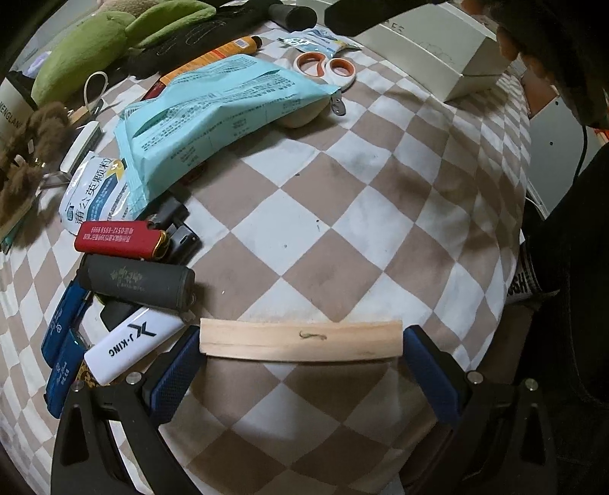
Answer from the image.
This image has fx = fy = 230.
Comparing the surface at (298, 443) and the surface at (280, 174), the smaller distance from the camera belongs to the surface at (298, 443).
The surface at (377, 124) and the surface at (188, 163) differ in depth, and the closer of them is the surface at (188, 163).
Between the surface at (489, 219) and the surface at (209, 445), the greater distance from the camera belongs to the surface at (489, 219).
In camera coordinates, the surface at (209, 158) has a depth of 5.4 inches.
